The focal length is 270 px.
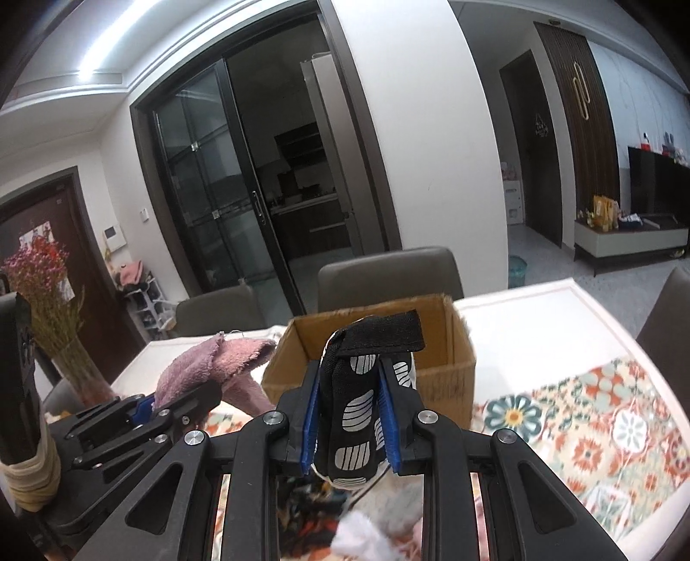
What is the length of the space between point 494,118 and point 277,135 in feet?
9.596

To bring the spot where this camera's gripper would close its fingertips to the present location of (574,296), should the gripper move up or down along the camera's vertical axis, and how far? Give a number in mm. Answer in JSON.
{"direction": "up", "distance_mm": 39}

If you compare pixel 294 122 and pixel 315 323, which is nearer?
pixel 315 323

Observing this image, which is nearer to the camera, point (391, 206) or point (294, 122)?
point (391, 206)

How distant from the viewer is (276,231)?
1.572 metres

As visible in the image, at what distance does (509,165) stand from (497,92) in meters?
1.026

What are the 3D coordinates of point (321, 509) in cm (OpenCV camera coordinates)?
(-3.1, 24.2, 23.1)

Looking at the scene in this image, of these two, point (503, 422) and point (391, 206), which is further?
point (391, 206)

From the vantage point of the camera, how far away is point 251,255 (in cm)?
166.6

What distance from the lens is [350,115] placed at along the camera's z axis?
3.919ft

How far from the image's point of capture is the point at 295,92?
263.0 centimetres

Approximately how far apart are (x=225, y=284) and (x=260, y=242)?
474 millimetres

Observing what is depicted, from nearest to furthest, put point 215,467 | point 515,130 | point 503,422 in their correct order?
point 215,467 → point 503,422 → point 515,130

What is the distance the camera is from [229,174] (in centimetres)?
139.6

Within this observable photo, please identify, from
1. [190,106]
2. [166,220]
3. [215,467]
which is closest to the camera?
[215,467]

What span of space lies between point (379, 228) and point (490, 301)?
3.345 feet

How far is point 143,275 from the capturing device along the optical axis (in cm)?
164.7

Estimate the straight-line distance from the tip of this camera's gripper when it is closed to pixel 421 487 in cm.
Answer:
22.0

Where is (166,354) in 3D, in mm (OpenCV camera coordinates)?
(-613, 192, 724)

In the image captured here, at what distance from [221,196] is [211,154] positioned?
294mm

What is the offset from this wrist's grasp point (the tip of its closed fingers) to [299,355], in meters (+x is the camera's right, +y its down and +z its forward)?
(-0.077, 0.052, 0.262)

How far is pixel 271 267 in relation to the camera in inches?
66.67

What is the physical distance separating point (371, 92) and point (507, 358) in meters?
1.246

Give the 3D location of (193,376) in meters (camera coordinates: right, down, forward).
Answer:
(-0.096, 0.049, 0.139)

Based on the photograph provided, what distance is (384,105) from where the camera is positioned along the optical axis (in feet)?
3.329

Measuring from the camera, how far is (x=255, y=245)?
5.331ft

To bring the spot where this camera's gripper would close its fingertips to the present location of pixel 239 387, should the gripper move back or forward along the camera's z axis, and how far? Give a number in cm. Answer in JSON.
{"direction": "forward", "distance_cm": 3.1}
